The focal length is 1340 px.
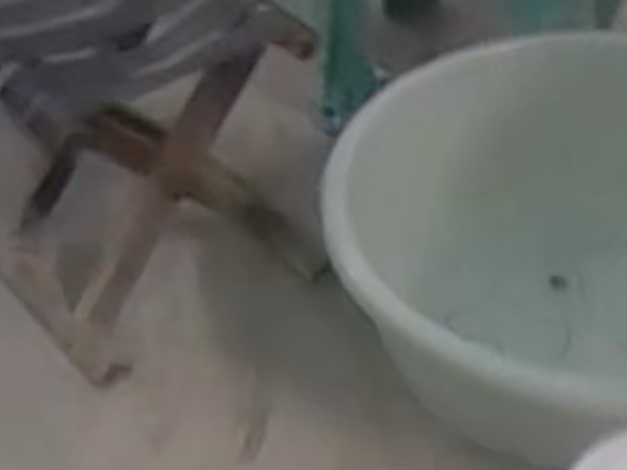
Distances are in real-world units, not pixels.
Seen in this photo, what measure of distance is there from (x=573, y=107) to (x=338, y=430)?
0.388 metres

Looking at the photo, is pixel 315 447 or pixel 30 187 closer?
pixel 315 447

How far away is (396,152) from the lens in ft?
4.496

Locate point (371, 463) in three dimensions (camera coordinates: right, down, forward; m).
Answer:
(0.052, 0.204, 1.190)

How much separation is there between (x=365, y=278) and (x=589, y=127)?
32.3 centimetres

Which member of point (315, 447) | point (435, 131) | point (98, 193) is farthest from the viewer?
point (98, 193)

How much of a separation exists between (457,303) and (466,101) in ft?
0.754

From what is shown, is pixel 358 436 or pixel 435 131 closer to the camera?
pixel 358 436

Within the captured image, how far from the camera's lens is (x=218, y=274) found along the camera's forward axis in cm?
149.0

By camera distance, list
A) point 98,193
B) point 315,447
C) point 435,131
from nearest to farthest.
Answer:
1. point 315,447
2. point 435,131
3. point 98,193

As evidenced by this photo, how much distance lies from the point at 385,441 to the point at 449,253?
0.280 m

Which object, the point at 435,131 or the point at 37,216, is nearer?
the point at 435,131

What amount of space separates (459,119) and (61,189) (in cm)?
44.5

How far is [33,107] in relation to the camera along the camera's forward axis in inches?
50.32

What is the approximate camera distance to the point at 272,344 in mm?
1523

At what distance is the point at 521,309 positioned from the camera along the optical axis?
1.433 meters

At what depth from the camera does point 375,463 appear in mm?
1189

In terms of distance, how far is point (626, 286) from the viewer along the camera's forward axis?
1.405 m

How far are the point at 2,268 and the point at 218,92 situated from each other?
1.206ft

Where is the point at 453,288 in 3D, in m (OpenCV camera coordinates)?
(0.149, 0.057, 1.437)

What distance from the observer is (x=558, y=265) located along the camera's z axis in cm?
140.9

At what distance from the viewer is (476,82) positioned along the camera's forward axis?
131.5 centimetres

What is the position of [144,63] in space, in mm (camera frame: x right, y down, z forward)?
(-154, -156, 1219)
